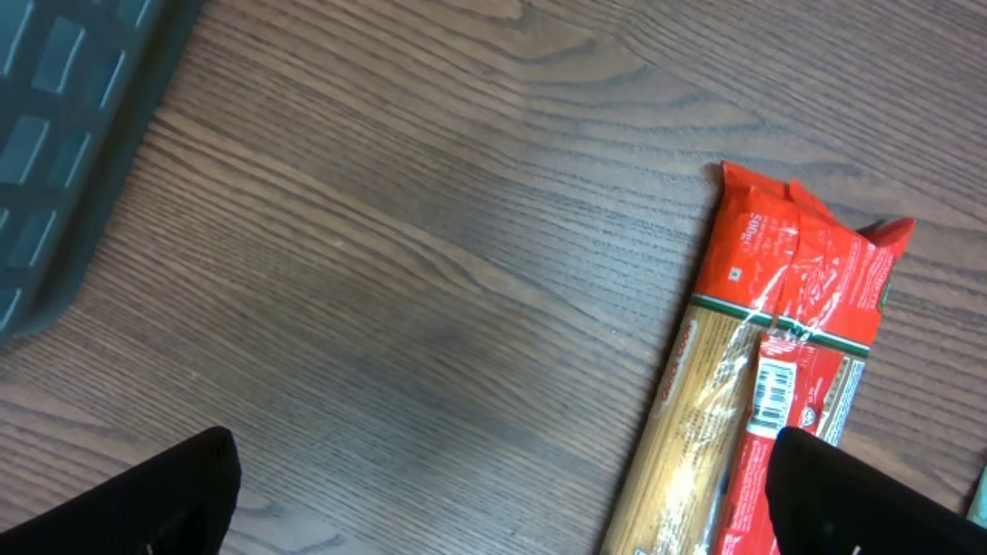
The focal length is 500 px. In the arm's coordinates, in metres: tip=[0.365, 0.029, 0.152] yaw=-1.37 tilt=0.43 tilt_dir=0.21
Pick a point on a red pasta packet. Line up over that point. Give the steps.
Red pasta packet: at (824, 299)
Going straight down, the gripper lands at: (494, 338)
Offset right in the picture ≈ 0.142 m
Offset up in the picture ≈ 0.024 m
Picture right, in the arm's axes = (cos(yaw), sin(yaw)) = (cos(-1.37), sin(-1.37)) = (0.199, -0.980)
Picture up, in the arm's axes = (-sin(yaw), cos(yaw)) = (0.980, 0.199)
Move = offset right × picture right + offset up × picture up = 0.142 × (0.199, -0.980) + 0.024 × (0.980, 0.199) = (0.052, -0.134) m
Goal = tip + move = (0.365, 0.029) + (0.052, -0.134) = (0.417, -0.105) m
Length of the move = √(0.052² + (-0.134)²) = 0.144 m
Lined up before the move (within 0.02 m)? 0.144 ≥ 0.02, so no
